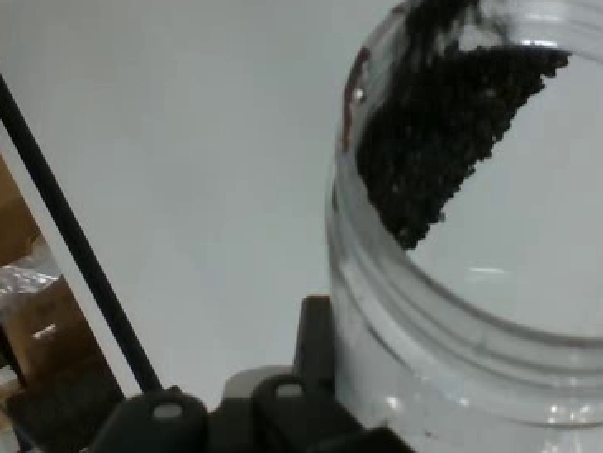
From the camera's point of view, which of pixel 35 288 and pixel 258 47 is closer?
pixel 258 47

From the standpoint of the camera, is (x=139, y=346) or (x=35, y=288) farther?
(x=35, y=288)

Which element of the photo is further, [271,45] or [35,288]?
[35,288]

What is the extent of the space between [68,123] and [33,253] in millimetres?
405

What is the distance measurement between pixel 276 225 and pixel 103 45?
239 mm

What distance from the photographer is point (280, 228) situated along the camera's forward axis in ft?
3.230

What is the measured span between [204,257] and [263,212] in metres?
0.076

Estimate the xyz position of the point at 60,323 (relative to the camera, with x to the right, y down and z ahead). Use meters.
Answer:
(-0.443, 0.178, 1.861)

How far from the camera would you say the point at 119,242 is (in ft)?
3.284

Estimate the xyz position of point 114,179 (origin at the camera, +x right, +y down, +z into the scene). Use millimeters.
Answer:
(-183, -46, 987)

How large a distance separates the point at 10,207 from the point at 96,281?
1.195ft

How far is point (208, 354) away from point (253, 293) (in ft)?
0.266

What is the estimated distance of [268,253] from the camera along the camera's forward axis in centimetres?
99.2

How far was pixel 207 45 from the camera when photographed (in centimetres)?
95.3

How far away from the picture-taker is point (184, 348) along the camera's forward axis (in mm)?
1025

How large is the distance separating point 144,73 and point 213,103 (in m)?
0.072

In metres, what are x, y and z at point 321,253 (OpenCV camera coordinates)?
(0.020, 0.027, 0.984)

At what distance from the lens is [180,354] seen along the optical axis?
102.7 centimetres

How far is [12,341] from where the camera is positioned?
186.4 centimetres

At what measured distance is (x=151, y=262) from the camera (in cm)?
100.4

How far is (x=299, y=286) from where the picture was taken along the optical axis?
996 mm
